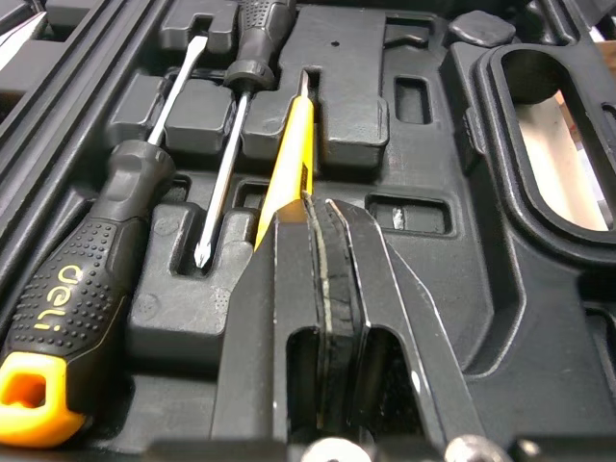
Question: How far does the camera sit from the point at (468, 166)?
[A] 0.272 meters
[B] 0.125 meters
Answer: [B]

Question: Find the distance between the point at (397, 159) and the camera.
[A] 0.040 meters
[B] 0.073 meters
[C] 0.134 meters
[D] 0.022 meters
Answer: [C]

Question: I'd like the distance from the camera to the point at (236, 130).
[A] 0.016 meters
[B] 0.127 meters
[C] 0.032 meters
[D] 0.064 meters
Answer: [B]

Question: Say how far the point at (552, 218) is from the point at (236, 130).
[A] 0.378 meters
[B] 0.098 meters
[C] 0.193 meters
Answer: [B]

